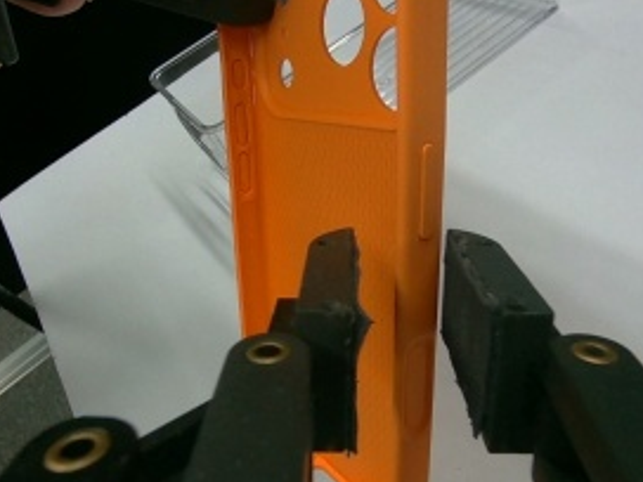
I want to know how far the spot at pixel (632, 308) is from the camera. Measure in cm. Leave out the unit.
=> 19.4
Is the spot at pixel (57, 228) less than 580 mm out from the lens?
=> Yep
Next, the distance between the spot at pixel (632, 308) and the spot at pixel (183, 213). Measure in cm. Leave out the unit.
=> 26.1
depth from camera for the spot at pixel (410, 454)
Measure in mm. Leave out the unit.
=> 104
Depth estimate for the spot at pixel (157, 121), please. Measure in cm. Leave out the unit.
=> 43.2
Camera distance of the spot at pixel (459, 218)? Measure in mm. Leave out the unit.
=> 254
